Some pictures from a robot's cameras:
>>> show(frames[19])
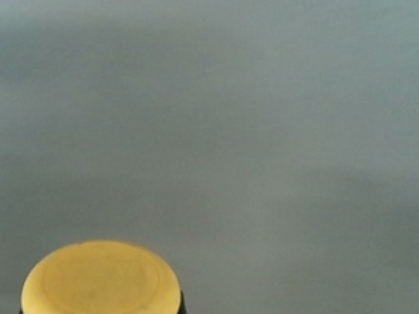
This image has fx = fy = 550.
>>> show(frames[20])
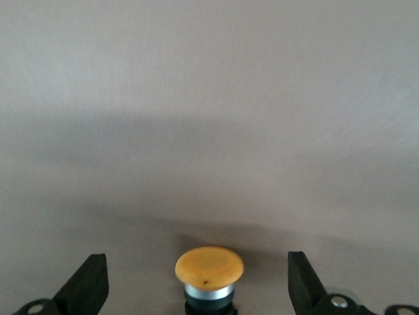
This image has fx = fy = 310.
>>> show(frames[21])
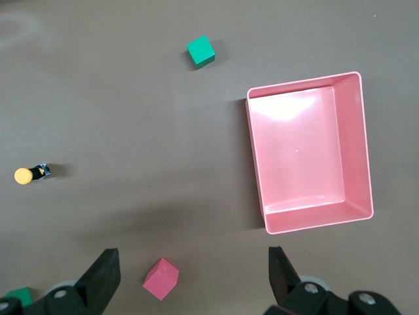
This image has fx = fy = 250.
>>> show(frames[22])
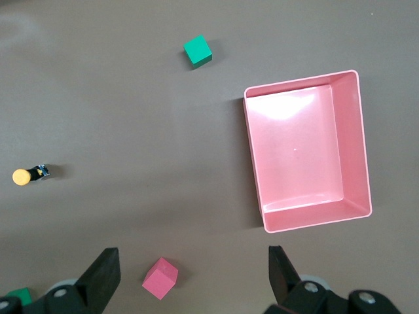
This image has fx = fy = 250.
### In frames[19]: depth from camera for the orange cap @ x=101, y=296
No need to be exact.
Estimated at 13 centimeters.

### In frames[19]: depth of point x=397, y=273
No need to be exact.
Roughly 29 centimeters from the viewpoint.

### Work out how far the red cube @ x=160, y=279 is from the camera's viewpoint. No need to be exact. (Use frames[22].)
It's roughly 62 centimeters from the lens.

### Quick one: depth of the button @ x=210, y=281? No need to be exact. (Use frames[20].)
Estimated at 16 centimeters.

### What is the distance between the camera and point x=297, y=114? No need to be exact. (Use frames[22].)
Approximately 63 centimeters.

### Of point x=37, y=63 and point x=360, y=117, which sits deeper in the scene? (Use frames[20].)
That's point x=37, y=63.

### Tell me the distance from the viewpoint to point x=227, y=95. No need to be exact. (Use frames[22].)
About 63 centimeters from the camera.

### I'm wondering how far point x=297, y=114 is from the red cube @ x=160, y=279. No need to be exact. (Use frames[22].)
They're about 53 centimeters apart.

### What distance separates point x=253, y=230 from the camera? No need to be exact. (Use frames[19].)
Its depth is about 29 centimeters.

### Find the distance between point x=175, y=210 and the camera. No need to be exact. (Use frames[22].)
I'd estimate 66 centimeters.

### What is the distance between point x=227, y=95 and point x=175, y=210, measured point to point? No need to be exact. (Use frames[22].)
Just about 32 centimeters.

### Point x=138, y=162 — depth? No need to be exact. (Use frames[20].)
About 20 centimeters from the camera.

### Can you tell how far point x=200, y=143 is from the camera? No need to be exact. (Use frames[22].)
64 centimeters or so.

